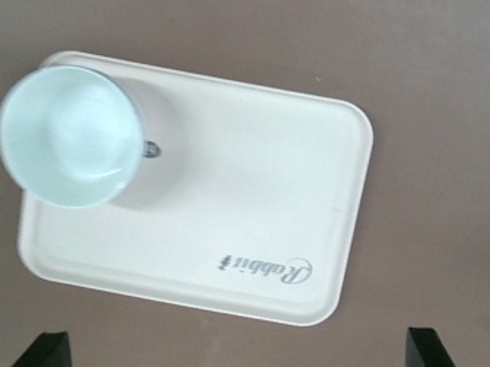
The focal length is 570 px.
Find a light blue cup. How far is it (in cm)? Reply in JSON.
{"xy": [73, 146], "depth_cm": 50.5}
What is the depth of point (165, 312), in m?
0.55
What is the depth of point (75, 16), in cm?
50.3
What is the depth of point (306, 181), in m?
0.52
